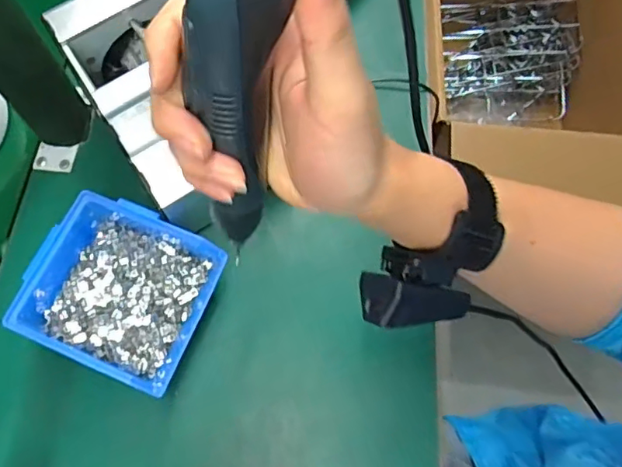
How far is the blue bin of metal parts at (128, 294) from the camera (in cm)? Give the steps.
Edge pixels: (39, 250), (198, 326)
Actual span ≈ 14.5 cm
Span in pixels = √((198 − 39)² + (326 − 250)²) = 176 px
Focal length ≈ 550 px
Depth = focal length × actual span / span in pixels = 550 × 14.5 / 176 = 45.3 cm
